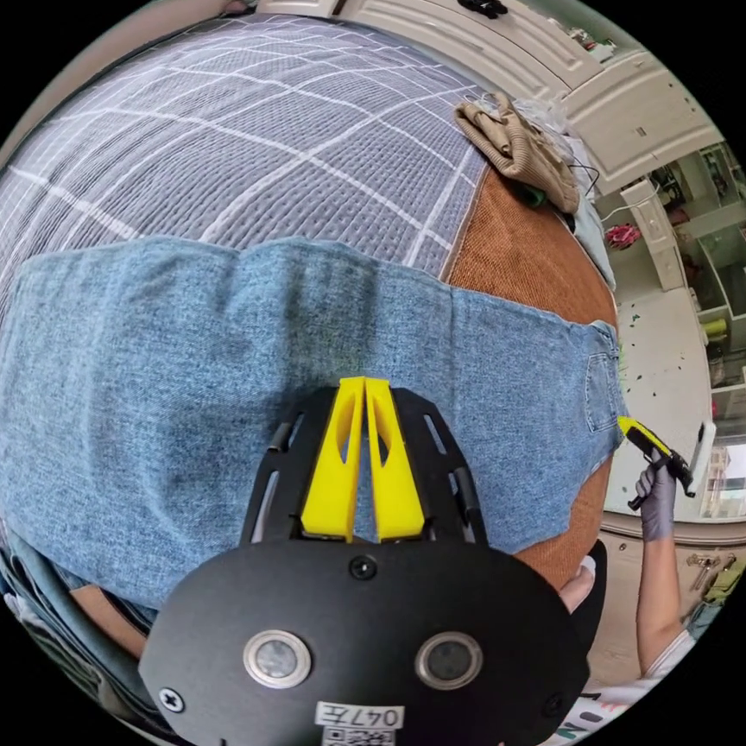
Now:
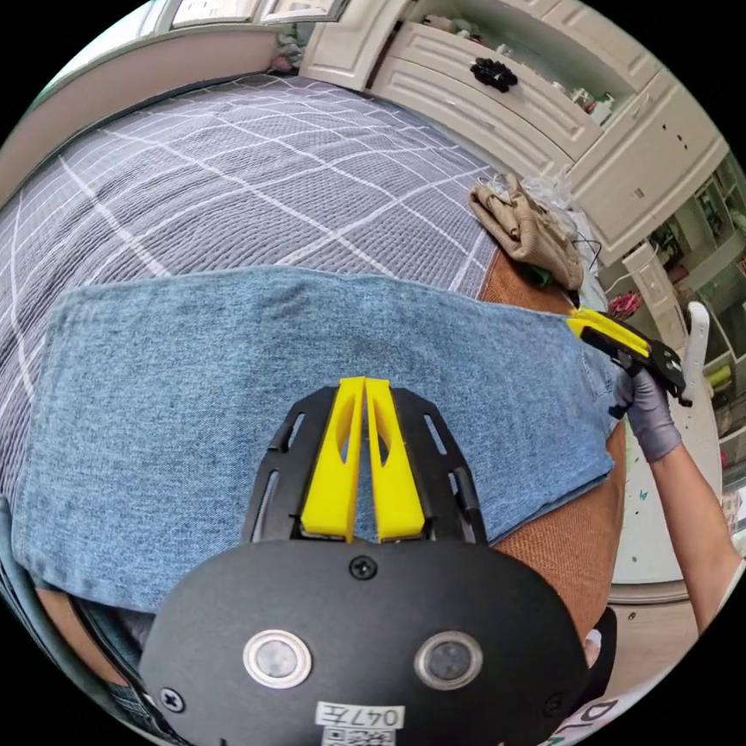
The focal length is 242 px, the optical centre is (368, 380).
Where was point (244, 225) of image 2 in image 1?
[205, 161]
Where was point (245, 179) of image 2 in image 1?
[203, 116]
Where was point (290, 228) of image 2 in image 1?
[255, 155]
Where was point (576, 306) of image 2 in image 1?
[571, 230]
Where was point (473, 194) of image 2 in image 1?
[459, 110]
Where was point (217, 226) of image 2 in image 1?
[176, 169]
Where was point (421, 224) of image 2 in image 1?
[402, 140]
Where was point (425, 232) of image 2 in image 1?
[407, 147]
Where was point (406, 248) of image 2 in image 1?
[386, 164]
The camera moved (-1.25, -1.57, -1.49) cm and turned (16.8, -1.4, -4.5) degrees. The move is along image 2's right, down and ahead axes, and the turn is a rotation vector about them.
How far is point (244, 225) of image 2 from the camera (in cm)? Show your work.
Same point in image 1: (205, 161)
Lens distortion: too large to triangulate
Depth by eye ≈ 50.4 cm
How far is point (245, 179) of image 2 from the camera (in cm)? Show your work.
Same point in image 1: (203, 116)
Lens distortion: too large to triangulate
Depth by eye ≈ 58.9 cm
